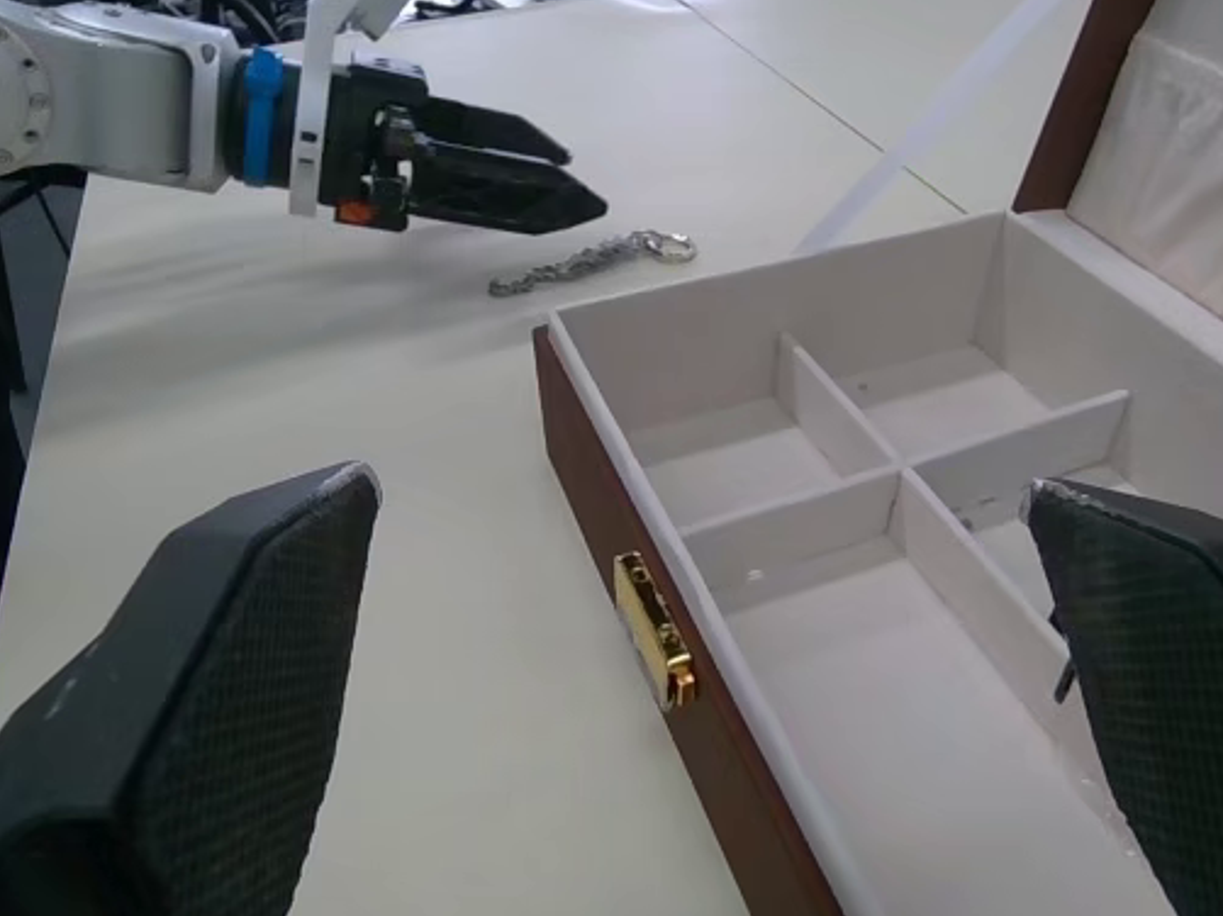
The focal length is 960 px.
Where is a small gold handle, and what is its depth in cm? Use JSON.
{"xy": [646, 617], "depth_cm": 20.5}
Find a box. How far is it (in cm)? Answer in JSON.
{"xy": [797, 447], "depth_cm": 30.6}
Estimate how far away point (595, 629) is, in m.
0.26
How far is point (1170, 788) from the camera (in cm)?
7.8
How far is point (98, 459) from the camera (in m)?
0.32
